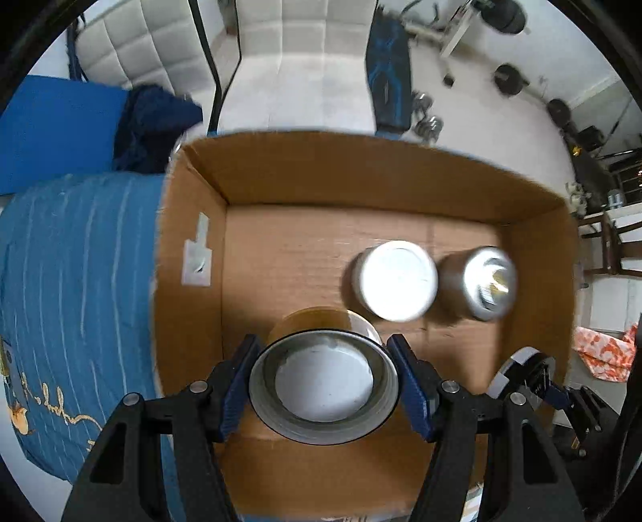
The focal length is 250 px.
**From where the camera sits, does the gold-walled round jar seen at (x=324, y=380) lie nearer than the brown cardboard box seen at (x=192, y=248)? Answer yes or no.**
yes

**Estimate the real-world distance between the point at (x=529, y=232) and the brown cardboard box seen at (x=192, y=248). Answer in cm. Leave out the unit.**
32.4

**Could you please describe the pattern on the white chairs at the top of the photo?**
The white chairs have a grid of stitched squares.

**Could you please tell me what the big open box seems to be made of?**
Brown cardboard

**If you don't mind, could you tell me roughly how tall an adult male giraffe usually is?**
About 5 to 5.5 metres

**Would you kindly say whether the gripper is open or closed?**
The gripper is open, with its two fingers spread around a round container.

